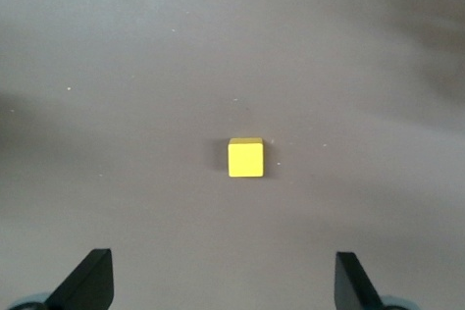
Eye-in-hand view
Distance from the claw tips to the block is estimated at 390 millimeters.
